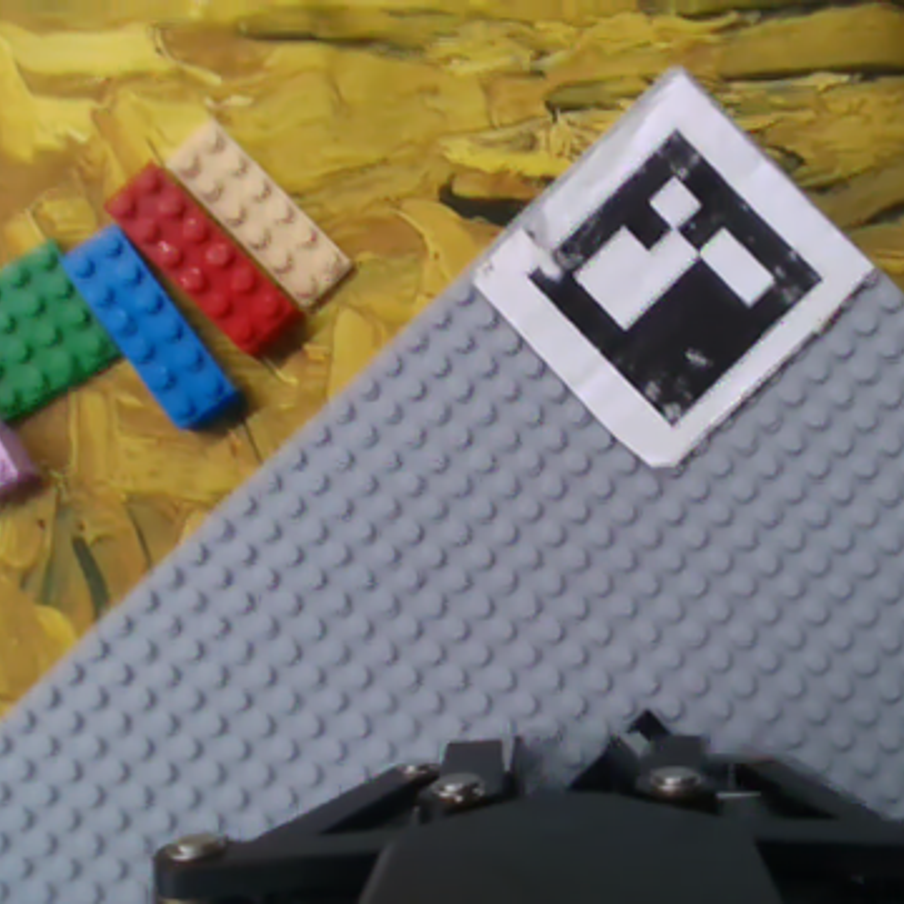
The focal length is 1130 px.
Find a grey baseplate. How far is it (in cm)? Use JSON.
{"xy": [877, 601], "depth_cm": 26.9}
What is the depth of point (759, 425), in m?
0.271
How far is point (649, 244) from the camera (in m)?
0.272
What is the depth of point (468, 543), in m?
0.272
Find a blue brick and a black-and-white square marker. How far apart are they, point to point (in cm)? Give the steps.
Blue brick: pixel (131, 302), depth ≈ 26.7 cm
Black-and-white square marker: pixel (676, 267), depth ≈ 27.2 cm
Difference in the image plane ≈ 12.9 cm
Depth difference = 27.2 - 26.7 = 0.5 cm
Distance = sqrt(difference in the image plane^2 + depth difference^2) = sqrt(12.9^2 + 0.5^2) = 12.9 cm
